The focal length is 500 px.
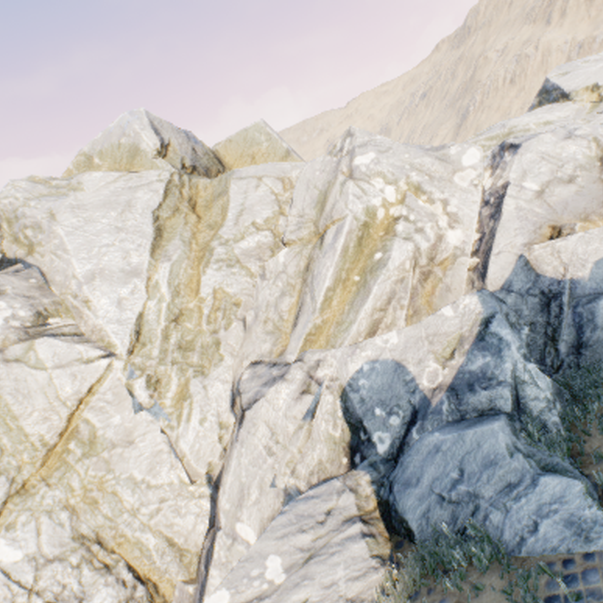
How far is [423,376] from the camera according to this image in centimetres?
1086

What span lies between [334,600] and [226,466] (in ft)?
22.1

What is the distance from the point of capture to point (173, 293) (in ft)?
57.5

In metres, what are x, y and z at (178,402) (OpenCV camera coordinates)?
(-3.50, 2.85, 16.12)

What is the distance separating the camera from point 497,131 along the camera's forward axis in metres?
21.5

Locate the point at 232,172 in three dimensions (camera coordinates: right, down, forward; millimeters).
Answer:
(-2610, -5201, 19783)

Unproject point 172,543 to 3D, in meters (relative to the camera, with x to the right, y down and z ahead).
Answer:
(-3.33, 6.39, 15.31)

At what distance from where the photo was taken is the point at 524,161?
43.5ft

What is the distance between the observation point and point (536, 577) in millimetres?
6580

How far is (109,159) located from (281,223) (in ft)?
26.2

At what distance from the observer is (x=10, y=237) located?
20.7m

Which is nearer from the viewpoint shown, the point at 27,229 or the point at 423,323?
the point at 423,323

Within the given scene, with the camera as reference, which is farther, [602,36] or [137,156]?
[602,36]

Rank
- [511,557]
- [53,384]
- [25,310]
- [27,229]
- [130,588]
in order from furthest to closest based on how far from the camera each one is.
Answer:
[27,229] → [25,310] → [53,384] → [130,588] → [511,557]

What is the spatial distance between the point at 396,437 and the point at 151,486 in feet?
26.8

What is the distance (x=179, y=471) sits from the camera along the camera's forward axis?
1558cm

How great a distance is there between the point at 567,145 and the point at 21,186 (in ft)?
65.5

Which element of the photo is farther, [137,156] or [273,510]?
[137,156]

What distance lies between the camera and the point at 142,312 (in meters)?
17.1

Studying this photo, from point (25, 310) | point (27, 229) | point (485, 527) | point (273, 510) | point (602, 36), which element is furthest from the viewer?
point (602, 36)

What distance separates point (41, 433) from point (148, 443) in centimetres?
309

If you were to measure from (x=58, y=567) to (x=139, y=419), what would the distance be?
3937 mm

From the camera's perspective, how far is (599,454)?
7.78 m
